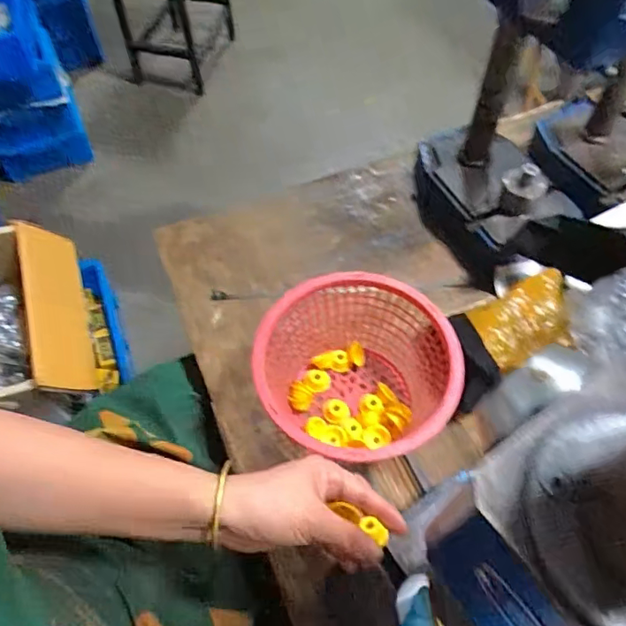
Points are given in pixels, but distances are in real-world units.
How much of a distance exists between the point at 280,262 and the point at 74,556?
35.1cm

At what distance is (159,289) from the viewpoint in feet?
4.17

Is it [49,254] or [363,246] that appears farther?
[49,254]

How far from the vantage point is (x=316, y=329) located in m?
0.53

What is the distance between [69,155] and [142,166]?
185mm

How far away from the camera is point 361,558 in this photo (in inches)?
14.85

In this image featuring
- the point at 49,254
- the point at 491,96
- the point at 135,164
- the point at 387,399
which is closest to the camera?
the point at 387,399

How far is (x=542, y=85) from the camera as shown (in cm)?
69.6

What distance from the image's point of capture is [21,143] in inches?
53.70

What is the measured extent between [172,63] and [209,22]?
27.2cm

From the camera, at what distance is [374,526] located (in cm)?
38.8

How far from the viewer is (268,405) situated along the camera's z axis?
437mm

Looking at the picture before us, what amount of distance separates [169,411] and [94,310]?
659mm

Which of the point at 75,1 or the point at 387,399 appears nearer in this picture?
the point at 387,399

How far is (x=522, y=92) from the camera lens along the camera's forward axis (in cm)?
69.9

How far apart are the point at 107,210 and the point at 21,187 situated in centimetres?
22.5

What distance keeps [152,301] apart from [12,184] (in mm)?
502

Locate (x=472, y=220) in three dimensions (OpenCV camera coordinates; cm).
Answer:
(18.3, -10.6, 61.6)

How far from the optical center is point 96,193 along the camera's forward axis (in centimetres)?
141.7

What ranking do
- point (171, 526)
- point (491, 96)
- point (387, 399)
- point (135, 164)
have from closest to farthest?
point (171, 526) < point (387, 399) < point (491, 96) < point (135, 164)

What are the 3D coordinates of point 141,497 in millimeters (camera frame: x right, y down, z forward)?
(-117, 125, 363)

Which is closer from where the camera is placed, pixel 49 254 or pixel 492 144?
pixel 492 144

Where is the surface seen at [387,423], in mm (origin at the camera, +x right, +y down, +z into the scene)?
(70, 105, 505)
